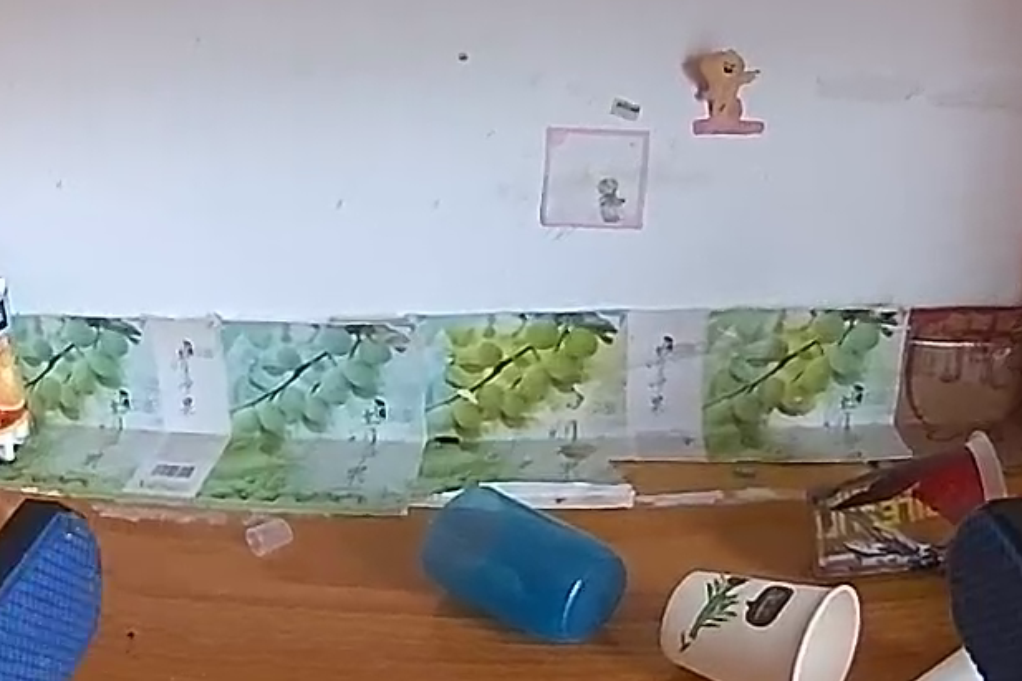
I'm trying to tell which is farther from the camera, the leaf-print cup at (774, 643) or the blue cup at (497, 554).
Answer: The blue cup
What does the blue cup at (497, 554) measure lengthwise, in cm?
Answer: Roughly 11.4 cm
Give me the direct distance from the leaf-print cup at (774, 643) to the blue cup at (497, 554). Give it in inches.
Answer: Roughly 6.4 in
